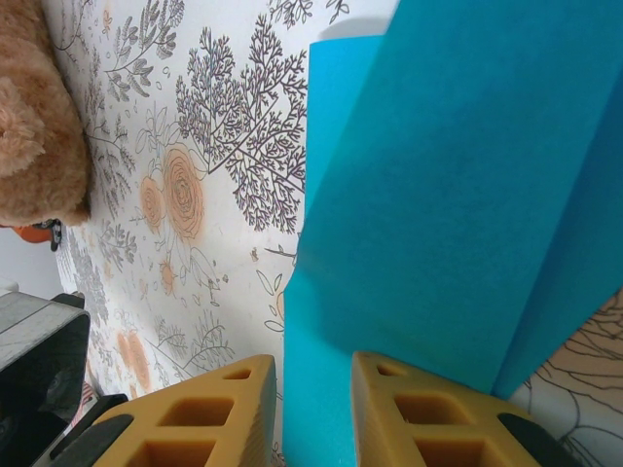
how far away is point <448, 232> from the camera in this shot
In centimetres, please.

7 centimetres

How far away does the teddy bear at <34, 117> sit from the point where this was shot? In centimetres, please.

21 centimetres

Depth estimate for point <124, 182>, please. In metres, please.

0.23 metres

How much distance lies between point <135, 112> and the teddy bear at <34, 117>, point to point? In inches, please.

3 inches

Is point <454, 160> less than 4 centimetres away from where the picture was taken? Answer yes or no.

No

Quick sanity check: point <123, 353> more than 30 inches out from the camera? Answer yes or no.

No

